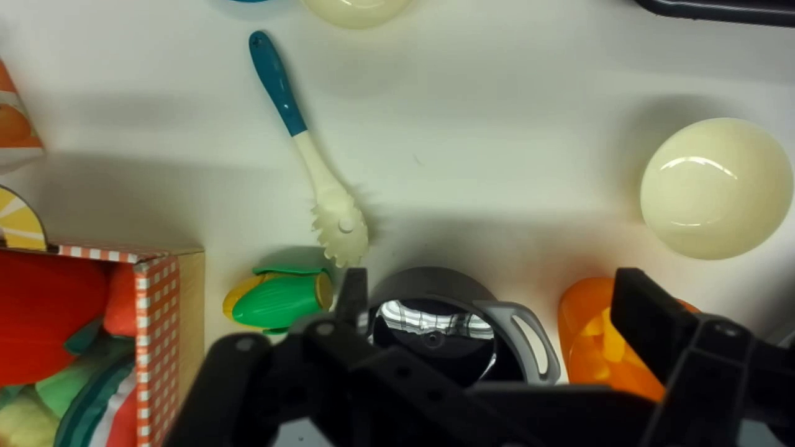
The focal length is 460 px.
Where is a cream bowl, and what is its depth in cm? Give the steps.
Position in the image: (714, 187)
Opposite edges: (668, 139), (766, 238)
Span in pixels = √((766 - 668)² + (238 - 139)²) = 139 px
True span ≈ 7.8 cm
Distance from the camera = focal length × true span / span in pixels = 460 × 7.8 / 139 = 25.8 cm
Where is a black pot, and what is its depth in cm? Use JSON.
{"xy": [428, 282], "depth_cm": 27.1}
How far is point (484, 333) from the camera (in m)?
0.313
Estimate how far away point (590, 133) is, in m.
0.293
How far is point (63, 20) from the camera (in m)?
0.316
